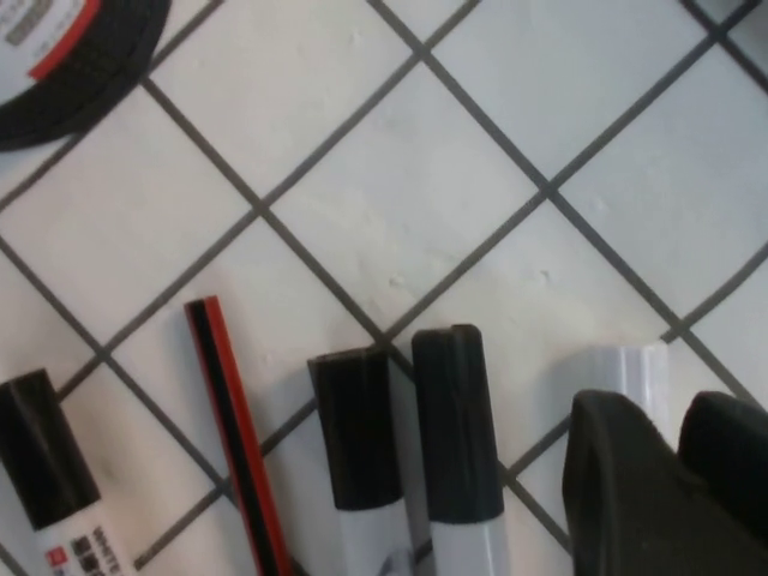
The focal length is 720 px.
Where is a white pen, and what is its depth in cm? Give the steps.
Pixel: (465, 498)
Opposite edges: (424, 456), (495, 449)
Apparent size = sqrt((495 - 424)^2 + (456 - 449)^2) = 71 px
True size: about 1.4 cm
Depth = focal length * true size / apparent size = 720 * 1.4 / 71 = 14.2 cm
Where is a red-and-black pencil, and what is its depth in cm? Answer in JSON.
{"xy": [204, 312], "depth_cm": 15.3}
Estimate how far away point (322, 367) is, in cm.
14.3
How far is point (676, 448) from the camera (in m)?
0.150
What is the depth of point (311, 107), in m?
0.157
